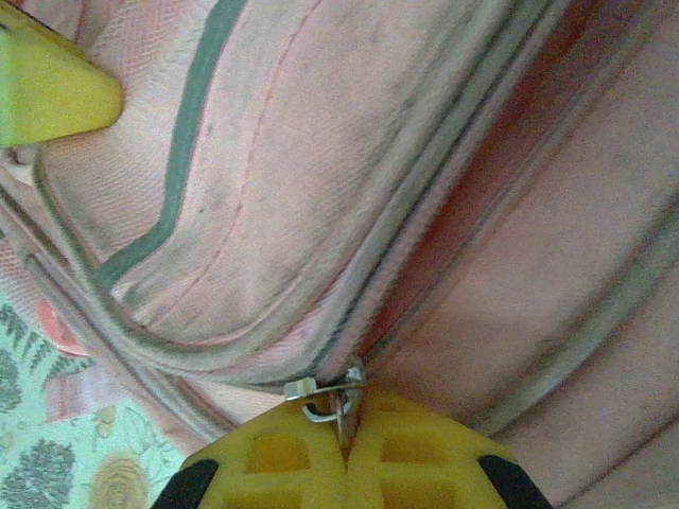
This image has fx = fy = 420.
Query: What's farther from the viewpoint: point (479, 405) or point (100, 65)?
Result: point (100, 65)
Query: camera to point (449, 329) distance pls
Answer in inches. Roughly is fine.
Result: 4 inches
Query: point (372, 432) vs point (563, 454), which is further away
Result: point (563, 454)
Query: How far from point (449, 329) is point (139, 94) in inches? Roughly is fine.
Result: 5 inches
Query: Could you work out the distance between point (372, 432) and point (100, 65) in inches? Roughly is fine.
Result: 6 inches
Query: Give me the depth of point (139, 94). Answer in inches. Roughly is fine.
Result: 5 inches
